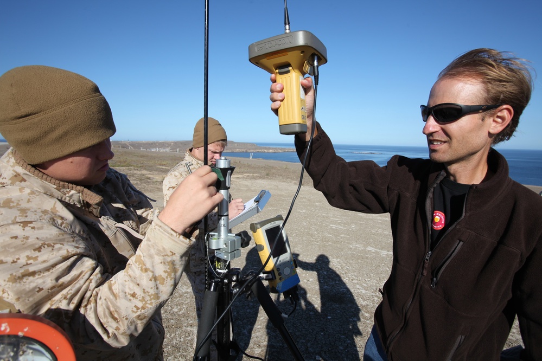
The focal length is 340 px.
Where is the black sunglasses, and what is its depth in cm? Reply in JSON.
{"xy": [452, 110], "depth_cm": 74.1}
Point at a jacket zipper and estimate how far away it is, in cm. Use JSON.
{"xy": [423, 266], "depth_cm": 75.8}
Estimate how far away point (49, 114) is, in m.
0.57
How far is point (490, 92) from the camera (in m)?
0.72
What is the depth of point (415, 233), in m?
0.80
